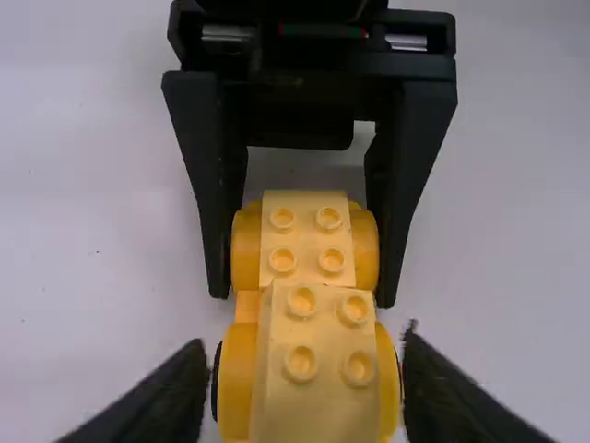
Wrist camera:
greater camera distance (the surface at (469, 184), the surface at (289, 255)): the surface at (469, 184)
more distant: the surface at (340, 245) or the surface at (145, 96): the surface at (145, 96)
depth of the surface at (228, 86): 12.3 cm
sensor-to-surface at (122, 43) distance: 24.6 cm
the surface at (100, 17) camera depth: 26.1 cm
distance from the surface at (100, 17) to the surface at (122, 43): 3.9 cm
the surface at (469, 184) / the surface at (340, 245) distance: 10.6 cm
